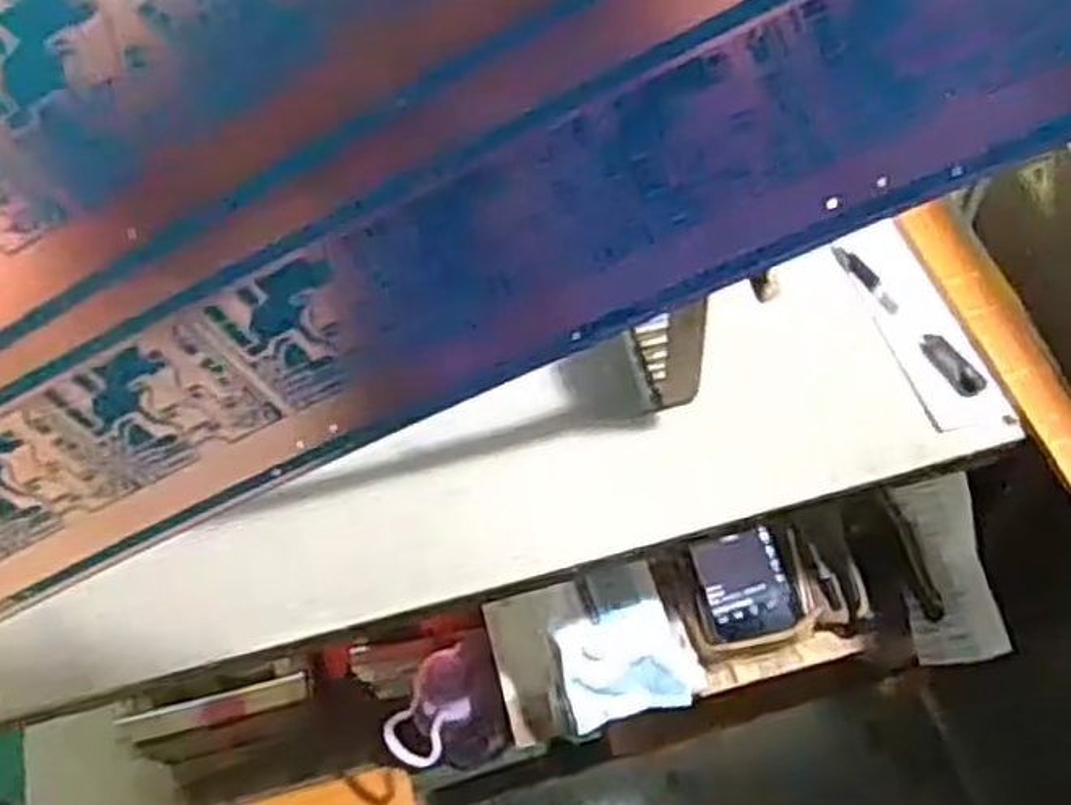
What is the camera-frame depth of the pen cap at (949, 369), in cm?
70.6
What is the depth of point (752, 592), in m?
0.846
